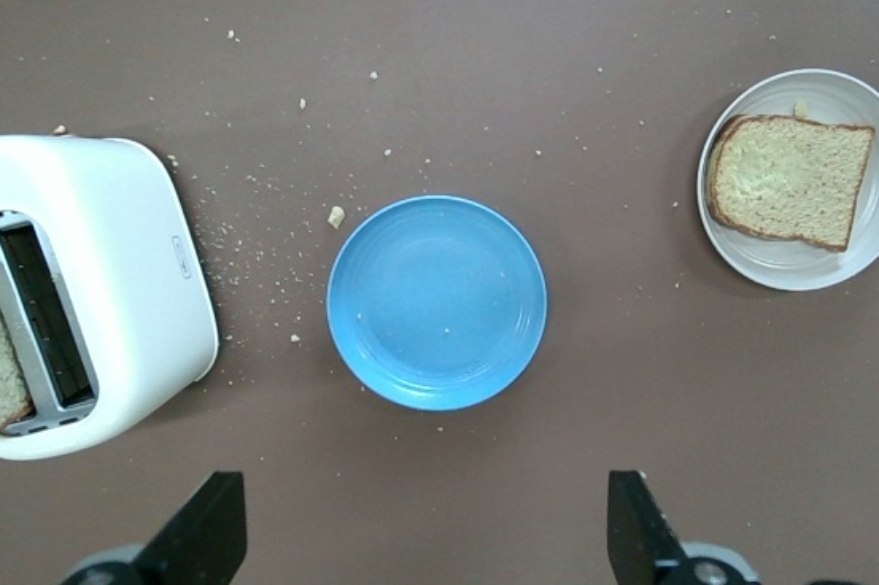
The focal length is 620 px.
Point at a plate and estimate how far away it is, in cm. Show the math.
Pixel: (838, 97)
Opposite edges: (754, 280), (855, 78)
Span in the image = √((855 − 754)² + (280 − 78)²) = 226 px
Actual span ≈ 19.8 cm
Distance = focal length × actual span / span in the image = 620 × 19.8 / 226 = 54.3 cm
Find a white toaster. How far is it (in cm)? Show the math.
Pixel: (72, 221)
Opposite edges: (65, 137), (104, 441)
Span in the image = √((104 − 65)² + (441 − 137)²) = 306 px
Actual span ≈ 21.6 cm
Distance = focal length × actual span / span in the image = 620 × 21.6 / 306 = 43.8 cm
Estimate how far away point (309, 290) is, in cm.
57.4
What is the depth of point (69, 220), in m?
0.404
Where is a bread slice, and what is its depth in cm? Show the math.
Pixel: (786, 174)
Opposite edges: (709, 161), (858, 190)
Span in the image = √((858 − 709)² + (190 − 161)²) = 152 px
Actual span ≈ 13.8 cm
Distance = focal length × actual span / span in the image = 620 × 13.8 / 152 = 56.3 cm
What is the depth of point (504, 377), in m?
0.568
